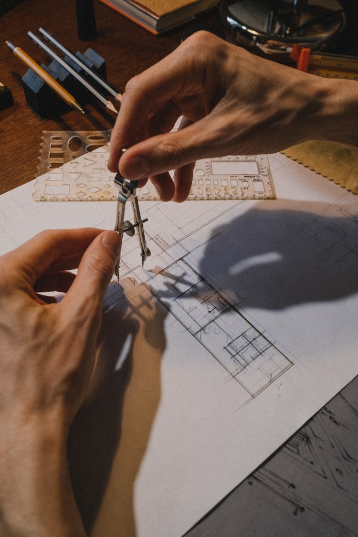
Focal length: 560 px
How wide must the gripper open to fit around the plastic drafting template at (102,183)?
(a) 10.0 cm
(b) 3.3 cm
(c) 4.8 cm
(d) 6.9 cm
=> d
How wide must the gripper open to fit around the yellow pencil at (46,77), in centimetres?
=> 0.7 cm.
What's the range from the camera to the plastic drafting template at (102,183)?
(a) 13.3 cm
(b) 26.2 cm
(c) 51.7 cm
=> c
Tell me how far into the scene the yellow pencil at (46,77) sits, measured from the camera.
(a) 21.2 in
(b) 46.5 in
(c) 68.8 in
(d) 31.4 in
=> a
